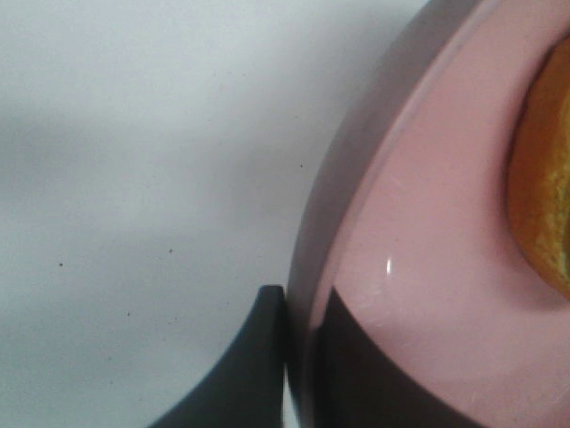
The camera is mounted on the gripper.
The distance between the lens and pixel (11, 168) is 16.4 centimetres.
From the camera's viewpoint, the farther of pixel (495, 313) and pixel (262, 168) is pixel (262, 168).
From pixel (495, 313) to pixel (174, 5) it is 15.2 centimetres.
Pixel (255, 54) appears at a camera distance of 18.8 centimetres.
Pixel (116, 135) lies at roughly 17.5 centimetres from the camera.
